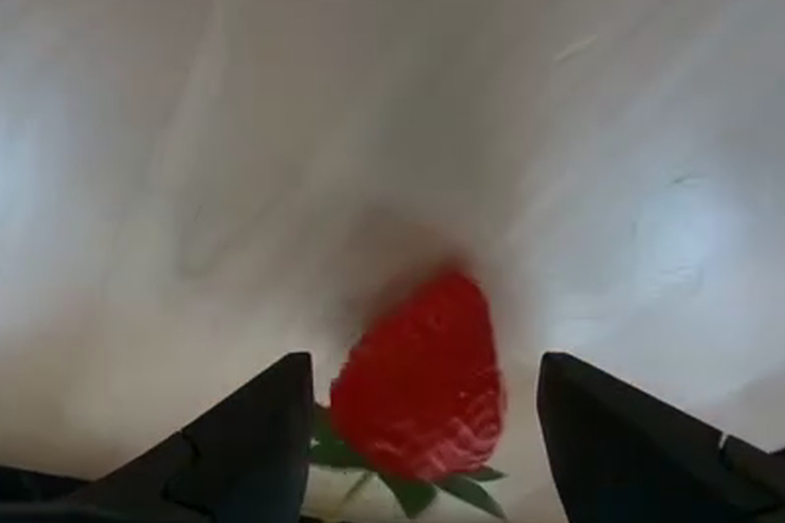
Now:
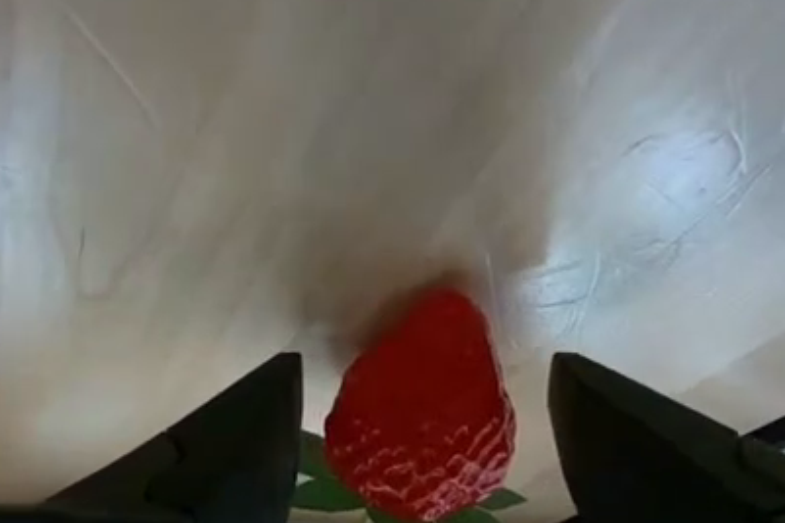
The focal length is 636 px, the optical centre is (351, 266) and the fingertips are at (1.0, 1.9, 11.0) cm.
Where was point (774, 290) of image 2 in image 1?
[764, 328]
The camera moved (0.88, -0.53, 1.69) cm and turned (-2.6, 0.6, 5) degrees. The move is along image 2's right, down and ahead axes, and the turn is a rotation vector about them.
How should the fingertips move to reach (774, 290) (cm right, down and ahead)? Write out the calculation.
In image 1: (764, 328)
Lens distortion: small
Corrected for the turn = (764, 328) rotated by (2.6, -0.6, -5) degrees = (756, 263)
Shift in y = 263 - 290 = -27 px
Pixels from centre = 263 - 266 = -3 px
Depth = (focal length * move down - pixels from centre * move ahead) / shift = (636 * (-0.53) - (-3) * 1.69) / (-27) = (-337.08 - (-5.07)) / (-27) = -332.01 / (-27) = 12.3 cm
Right of the camera = (x - centre x) * depth / focal length = (774 - 351) * 12.3 / 636 = 8.2 cm
Down from the camera = (y - centre y) * depth / focal length = (290 - 266) * 12.3 / 636 = 0.5 cm
Offset = (right, down, depth) - fingertips = (8.2, 0.5, 12.3) - (1.0, 1.9, 11.0) = (7.2, -1.4, 1.3) cm
Between the fingers? no
